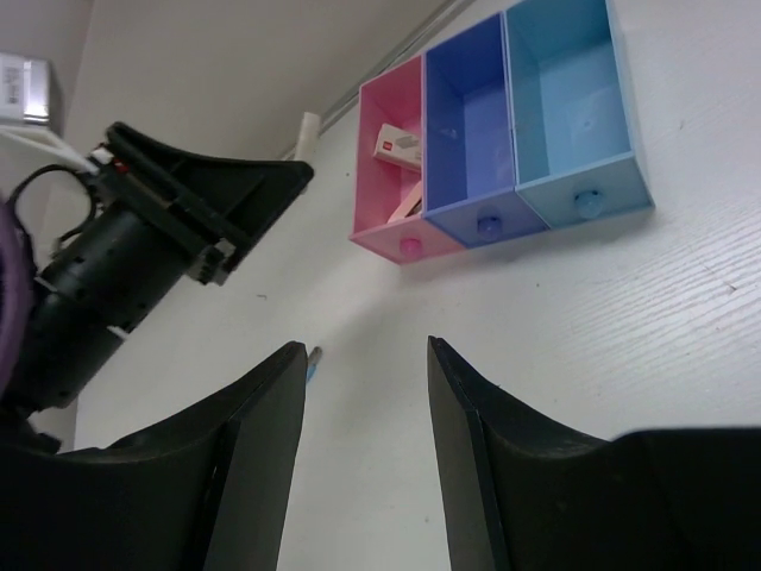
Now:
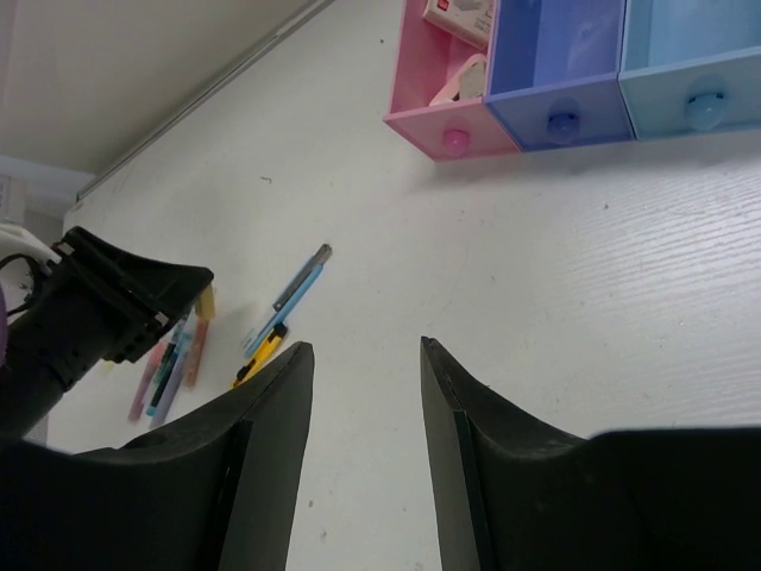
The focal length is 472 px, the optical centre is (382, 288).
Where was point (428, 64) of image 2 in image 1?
[383, 191]
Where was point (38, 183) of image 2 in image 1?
hidden
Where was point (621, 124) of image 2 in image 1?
[533, 220]
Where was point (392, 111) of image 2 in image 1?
[356, 231]
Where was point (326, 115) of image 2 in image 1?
[308, 238]
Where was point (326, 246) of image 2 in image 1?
[317, 349]
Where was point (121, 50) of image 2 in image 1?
hidden
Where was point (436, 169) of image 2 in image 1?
[401, 271]
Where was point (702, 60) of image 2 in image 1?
[570, 171]
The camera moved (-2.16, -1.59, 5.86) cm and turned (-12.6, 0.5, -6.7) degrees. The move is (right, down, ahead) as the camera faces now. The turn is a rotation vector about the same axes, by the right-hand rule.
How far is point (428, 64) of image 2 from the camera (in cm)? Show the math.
Same point in image 1: (383, 191)
Lens distortion: small
With the camera's turn undone = (383, 191) rotated by (12.6, -0.5, 6.7) degrees = (397, 77)
Disparity in x = 397 - 428 = -31 px
Pixels from centre = 397 - 382 = 15 px
Depth = (focal length * move right - pixels from centre * move ahead) / disparity = (472 * (-2.16) - 15 * 5.86) / (-31) = (-1019.52 - 87.9) / (-31) = -1107.42 / (-31) = 35.7 cm
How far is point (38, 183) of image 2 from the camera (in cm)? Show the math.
Same point in image 1: hidden, so can't triangulate
Depth by eye: about 82.6 cm
